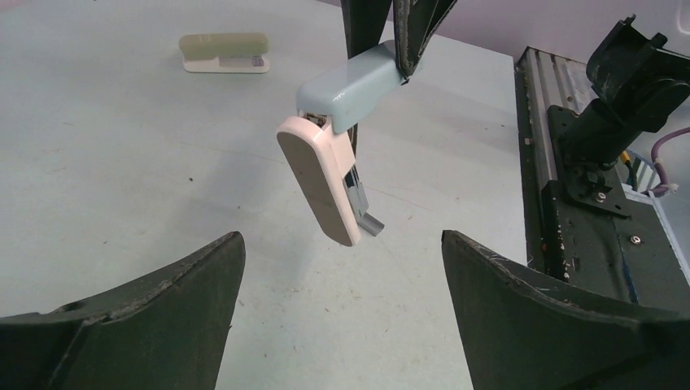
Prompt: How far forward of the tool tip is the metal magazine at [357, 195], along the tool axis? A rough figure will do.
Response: 5 cm

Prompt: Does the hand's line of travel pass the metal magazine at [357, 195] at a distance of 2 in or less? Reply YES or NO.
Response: YES

